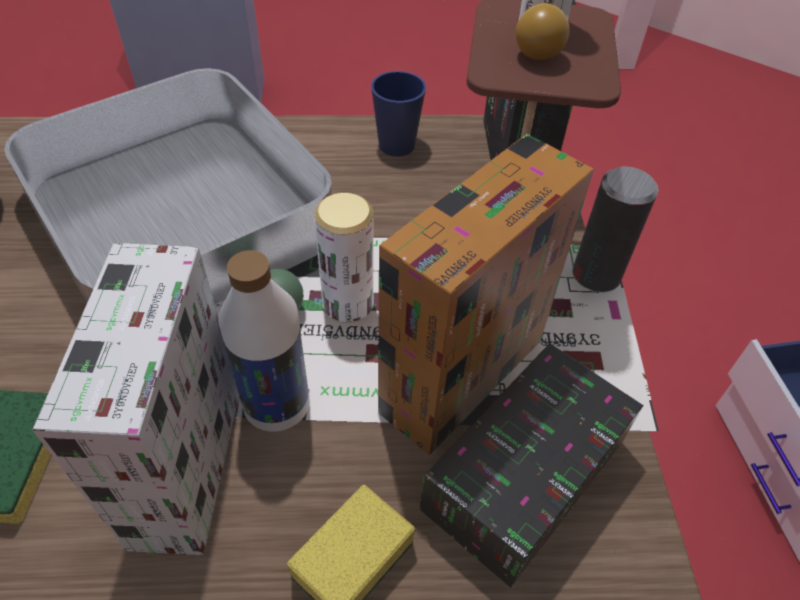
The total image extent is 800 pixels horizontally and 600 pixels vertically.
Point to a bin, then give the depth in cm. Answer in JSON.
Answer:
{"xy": [171, 177], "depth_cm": 83.2}

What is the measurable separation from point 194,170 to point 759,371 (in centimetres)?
120.9

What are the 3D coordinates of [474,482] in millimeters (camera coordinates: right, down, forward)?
(57, 139, 525)

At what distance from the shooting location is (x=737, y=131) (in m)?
2.402

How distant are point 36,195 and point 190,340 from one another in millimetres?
449

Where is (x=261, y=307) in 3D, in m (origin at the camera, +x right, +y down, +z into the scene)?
(-0.102, 0.006, 0.508)

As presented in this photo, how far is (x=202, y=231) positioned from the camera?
0.775 m

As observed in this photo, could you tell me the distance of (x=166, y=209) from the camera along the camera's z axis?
796mm

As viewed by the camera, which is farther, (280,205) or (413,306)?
(280,205)

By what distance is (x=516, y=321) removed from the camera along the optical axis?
23.13 inches

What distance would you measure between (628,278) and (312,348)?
146.5cm

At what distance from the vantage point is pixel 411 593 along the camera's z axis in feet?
1.754

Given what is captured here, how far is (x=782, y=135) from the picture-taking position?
7.855ft

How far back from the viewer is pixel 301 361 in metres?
0.577

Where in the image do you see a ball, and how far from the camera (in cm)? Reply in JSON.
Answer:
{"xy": [542, 31], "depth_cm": 53.9}

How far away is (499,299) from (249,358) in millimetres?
198

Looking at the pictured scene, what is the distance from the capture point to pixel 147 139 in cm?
87.4

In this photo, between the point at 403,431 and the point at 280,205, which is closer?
the point at 403,431

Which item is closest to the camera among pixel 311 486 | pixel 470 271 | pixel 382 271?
pixel 470 271
